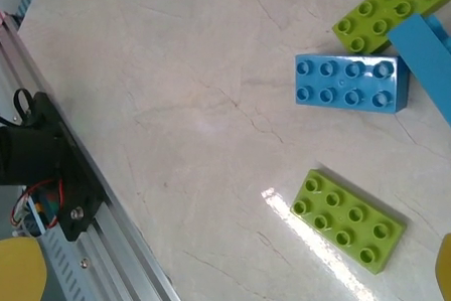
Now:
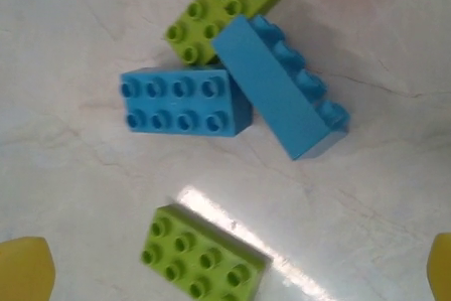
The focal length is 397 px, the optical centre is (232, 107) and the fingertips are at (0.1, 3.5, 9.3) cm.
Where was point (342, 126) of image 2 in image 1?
out of view
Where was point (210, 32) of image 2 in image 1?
[379, 27]
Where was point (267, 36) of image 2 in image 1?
[438, 32]
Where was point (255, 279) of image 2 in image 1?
[397, 236]
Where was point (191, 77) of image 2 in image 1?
[363, 61]
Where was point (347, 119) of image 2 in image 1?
out of view
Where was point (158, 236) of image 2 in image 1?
[311, 191]
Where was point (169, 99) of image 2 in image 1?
[340, 78]
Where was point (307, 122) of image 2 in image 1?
out of view
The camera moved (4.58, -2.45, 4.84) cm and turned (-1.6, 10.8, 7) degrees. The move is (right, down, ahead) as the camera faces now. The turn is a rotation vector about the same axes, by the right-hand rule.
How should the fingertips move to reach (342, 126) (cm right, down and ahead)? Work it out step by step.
Same point in image 1: out of view, so can't triangulate
Depth: about 16.3 cm
Right of the camera = (x - centre x) * depth / focal length = (342 - 232) * 16.3 / 397 = 4.5 cm
Down from the camera = (y - centre y) * depth / focal length = (126 - 107) * 16.3 / 397 = 0.8 cm
From the fingertips = (right, down, depth) - fingertips = (4.5, 0.8, 16.3) - (0.1, 3.5, 9.3) = (4.4, -2.7, 7.0) cm
If I closed now, would that point be between the fingertips? no
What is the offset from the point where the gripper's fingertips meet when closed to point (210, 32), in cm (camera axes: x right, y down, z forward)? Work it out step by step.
Same point in image 1: (379, 27)
Lens distortion: small
Corrected for the turn = (379, 27) rotated by (1.6, -10.8, -7) degrees = (289, 7)
Parallax in x = 289 - 210 = 79 px
Pixels from centre = 289 - 232 = 57 px
Depth = (focal length * move right - pixels from centre * move ahead) / parallax = (397 * 4.58 - 57 * 4.84) / 79 = (1818.26 - 275.88) / 79 = 1542.38 / 79 = 19.5 cm
Right of the camera = (x - centre x) * depth / focal length = (210 - 232) * 19.5 / 397 = -1.1 cm
Down from the camera = (y - centre y) * depth / focal length = (32 - 107) * 19.5 / 397 = -3.7 cm
From the fingertips = (right, down, depth) - fingertips = (-1.1, -3.7, 19.5) - (0.1, 3.5, 9.3) = (-1.2, -7.2, 10.2) cm
If I closed now, would that point be between the fingertips? no
